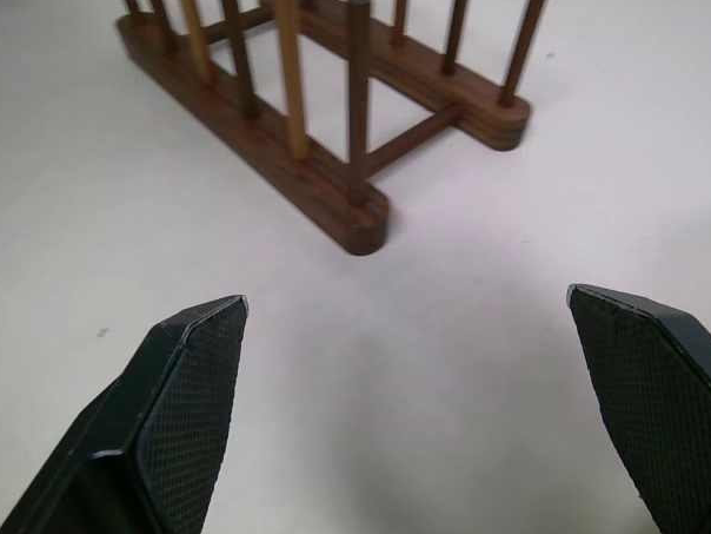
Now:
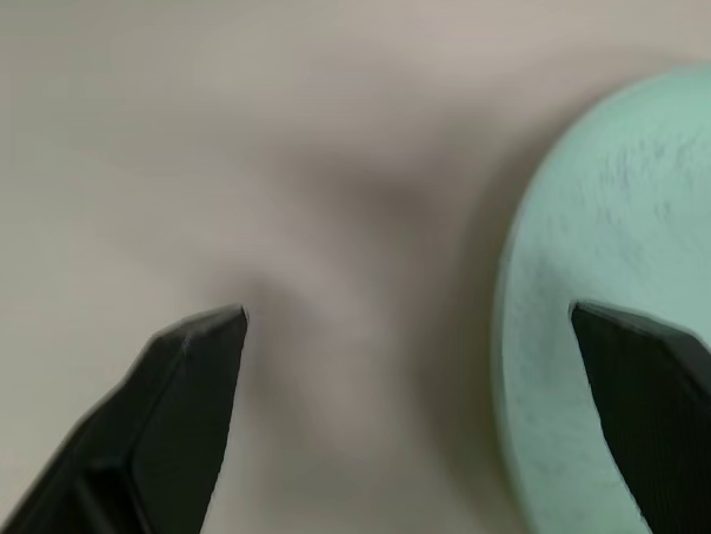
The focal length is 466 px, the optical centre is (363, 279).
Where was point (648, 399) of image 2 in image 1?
on the gripper
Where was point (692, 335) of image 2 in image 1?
on the gripper
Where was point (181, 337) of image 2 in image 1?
on the gripper
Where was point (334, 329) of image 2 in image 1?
out of view
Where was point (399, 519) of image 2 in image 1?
out of view
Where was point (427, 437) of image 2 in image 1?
out of view
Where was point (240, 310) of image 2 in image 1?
on the gripper
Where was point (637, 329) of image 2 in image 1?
on the gripper
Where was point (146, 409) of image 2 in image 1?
on the gripper
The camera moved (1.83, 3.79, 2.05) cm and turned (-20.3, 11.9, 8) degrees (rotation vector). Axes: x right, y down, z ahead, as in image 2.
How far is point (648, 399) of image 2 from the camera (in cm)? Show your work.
Same point in image 1: it moves with the camera, so can't triangulate
Depth ≈ 7.5 cm
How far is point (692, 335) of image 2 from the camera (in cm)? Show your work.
Same point in image 1: it moves with the camera, so can't triangulate
Depth ≈ 7.4 cm
